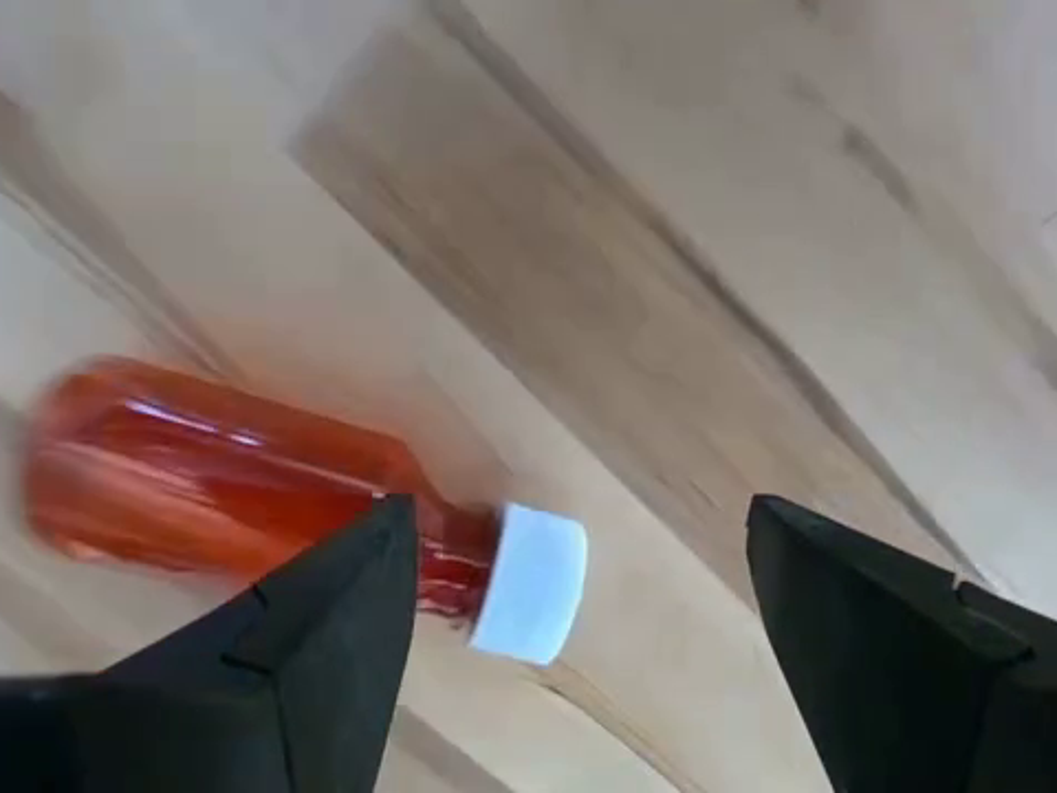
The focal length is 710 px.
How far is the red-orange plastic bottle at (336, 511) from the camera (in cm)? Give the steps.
True span ≈ 10.9 cm
Endpoints: (30, 441), (583, 568)
Span in pixels = √((583 − 30)² + (568 − 441)²) = 567 px
Distance = focal length × true span ÷ span in pixels = 710 × 10.9 ÷ 567 = 13.6 cm
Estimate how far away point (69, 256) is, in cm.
13.7
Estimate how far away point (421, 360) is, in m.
0.141
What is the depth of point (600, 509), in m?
0.154
